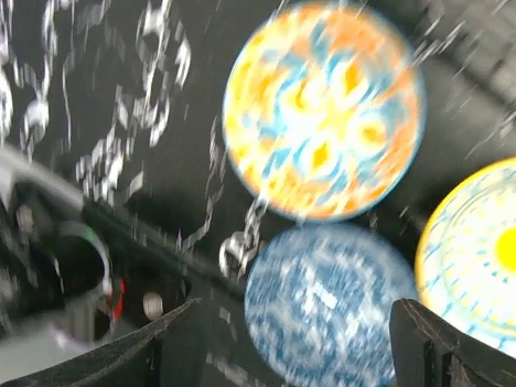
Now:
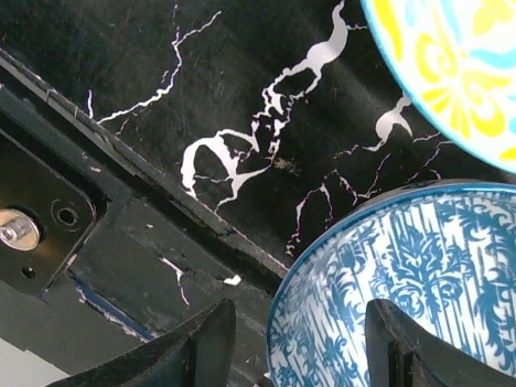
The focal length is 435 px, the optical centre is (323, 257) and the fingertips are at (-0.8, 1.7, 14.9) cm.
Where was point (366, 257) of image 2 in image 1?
[305, 282]
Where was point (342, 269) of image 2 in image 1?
[294, 291]
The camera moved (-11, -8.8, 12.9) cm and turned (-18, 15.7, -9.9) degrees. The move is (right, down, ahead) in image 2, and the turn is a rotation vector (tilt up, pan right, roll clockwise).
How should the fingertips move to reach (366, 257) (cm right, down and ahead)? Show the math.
In image 1: (305, 282)
Lens distortion: small
Corrected for the turn = (305, 282) rotated by (18, -15.7, 9.9) degrees = (186, 125)
Parallax in x = 186 - 366 = -180 px
Pixels from centre = 186 - 323 = -137 px
Depth = (focal length × move right - pixels from centre × move ahead) / parallax = (435 × (-11) - (-137) × 12.9) / (-180) = (-4785 - (-1767.3)) / (-180) = -3017.7 / (-180) = 16.8 cm
Right of the camera = (x - centre x) × depth / focal length = (366 - 323) × 16.8 / 435 = 1.7 cm
Down from the camera = (y - centre y) × depth / focal length = (257 - 257) × 16.8 / 435 = 0.0 cm
From the fingertips = (right, down, depth) - fingertips = (1.7, 0.0, 16.8) - (-0.8, 1.7, 14.9) = (2.5, -1.7, 1.9) cm
Between the fingers? no
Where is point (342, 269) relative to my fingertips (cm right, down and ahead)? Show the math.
In image 1: (294, 291)
Lens distortion: small
Corrected for the turn = (294, 291) rotated by (18, -15.7, 9.9) degrees = (172, 133)
Parallax in x = 172 - 342 = -170 px
Pixels from centre = 172 - 323 = -151 px
Depth = (focal length × move right - pixels from centre × move ahead) / parallax = (435 × (-11) - (-151) × 12.9) / (-170) = (-4785 - (-1947.9)) / (-170) = -2837.1 / (-170) = 16.7 cm
Right of the camera = (x - centre x) × depth / focal length = (342 - 323) × 16.7 / 435 = 0.7 cm
Down from the camera = (y - centre y) × depth / focal length = (269 - 257) × 16.7 / 435 = 0.5 cm
From the fingertips = (right, down, depth) - fingertips = (0.7, 0.5, 16.7) - (-0.8, 1.7, 14.9) = (1.5, -1.2, 1.8) cm
Between the fingers? no
